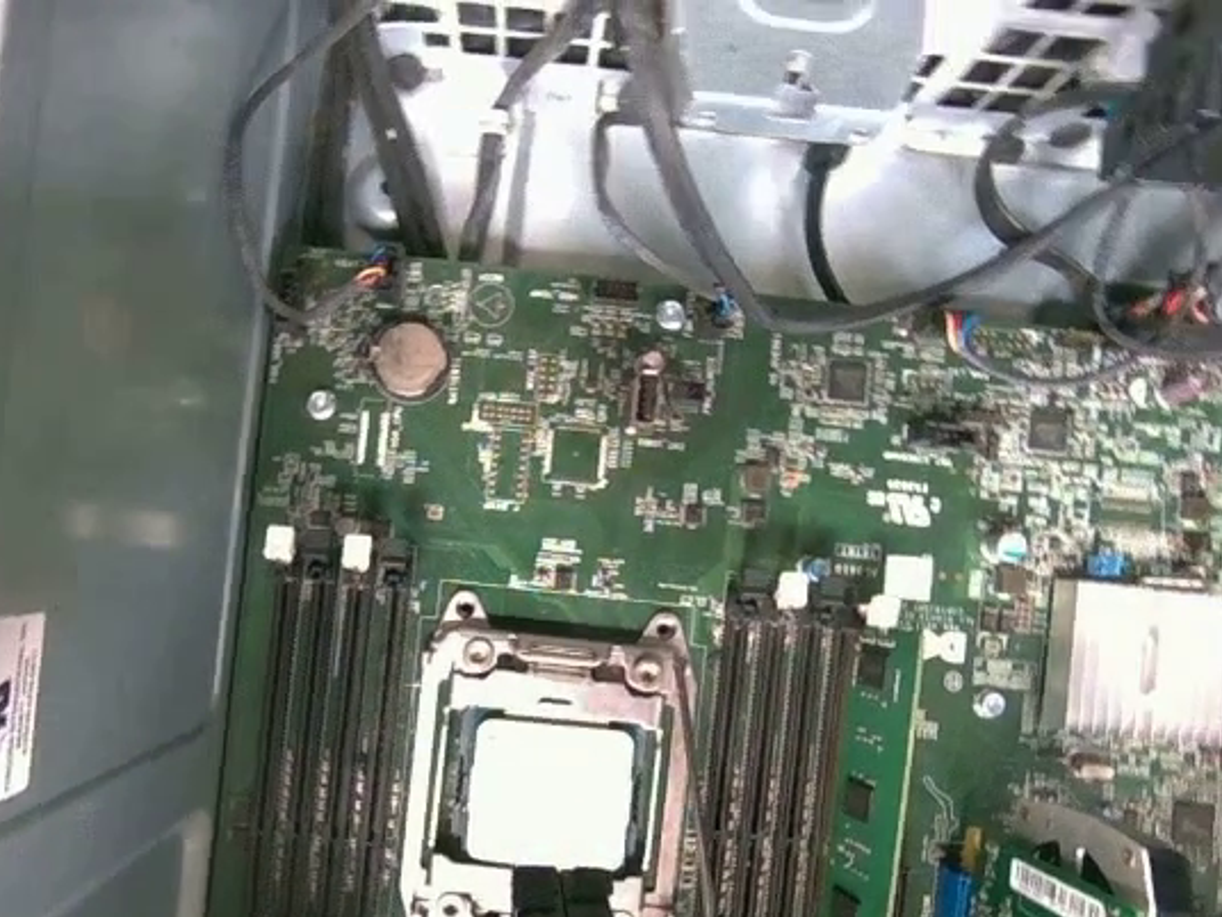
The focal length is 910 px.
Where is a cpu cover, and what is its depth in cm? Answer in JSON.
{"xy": [450, 685], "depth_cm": 24.9}
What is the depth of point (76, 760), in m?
0.169
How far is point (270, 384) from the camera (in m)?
0.254
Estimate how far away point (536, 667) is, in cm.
24.7
